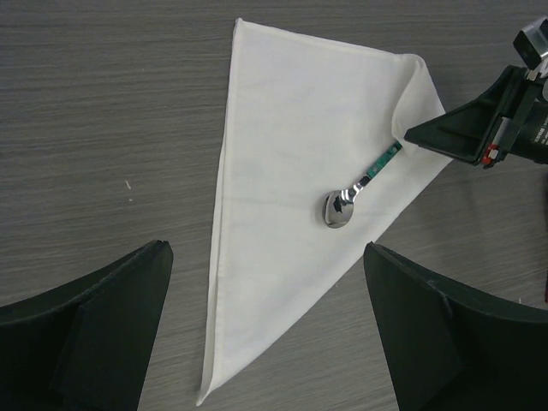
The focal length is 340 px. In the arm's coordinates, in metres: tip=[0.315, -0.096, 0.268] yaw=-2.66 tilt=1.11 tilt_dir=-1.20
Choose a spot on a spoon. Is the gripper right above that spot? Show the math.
Spoon: pixel (337, 205)
Where the gripper would land: (221, 270)
Error right in the image ≈ 0.142 m
Error up in the image ≈ 0.080 m
Image right, in the arm's axes = (cos(yaw), sin(yaw)) = (cos(-2.66), sin(-2.66)) = (-0.886, -0.463)
Image up, in the arm's axes = (-sin(yaw), cos(yaw)) = (0.463, -0.886)
Move = error right * image right + error up * image up = 0.142 * (-0.886, -0.463) + 0.080 * (0.463, -0.886) = (-0.089, -0.137) m
Goal = tip + move = (0.315, -0.096) + (-0.089, -0.137) = (0.226, -0.233) m
Length of the move = sqrt((-0.089)^2 + (-0.137)^2) = 0.163 m
Lined up (within 0.02 m)? 0.163 >= 0.02, so no
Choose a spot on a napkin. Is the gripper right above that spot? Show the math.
Napkin: pixel (317, 106)
Where the gripper would land: (221, 270)
Error right in the image ≈ 0.121 m
Error up in the image ≈ 0.219 m
Image right, in the arm's axes = (cos(yaw), sin(yaw)) = (cos(-2.66), sin(-2.66)) = (-0.886, -0.463)
Image up, in the arm's axes = (-sin(yaw), cos(yaw)) = (0.463, -0.886)
Move = error right * image right + error up * image up = 0.121 * (-0.886, -0.463) + 0.219 * (0.463, -0.886) = (-0.006, -0.250) m
Goal = tip + move = (0.315, -0.096) + (-0.006, -0.250) = (0.309, -0.346) m
Length of the move = sqrt((-0.006)^2 + (-0.250)^2) = 0.250 m
Lined up (within 0.02 m)? 0.250 >= 0.02, so no
